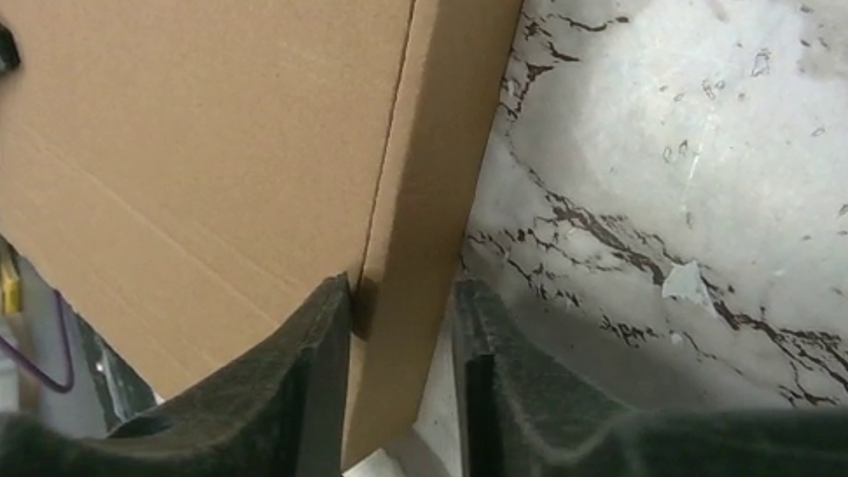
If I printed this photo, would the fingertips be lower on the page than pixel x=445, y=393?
No.
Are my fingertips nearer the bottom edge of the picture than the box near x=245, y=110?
Yes.
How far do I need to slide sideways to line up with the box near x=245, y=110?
Left: 38 mm.
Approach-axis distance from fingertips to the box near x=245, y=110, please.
~41 mm.
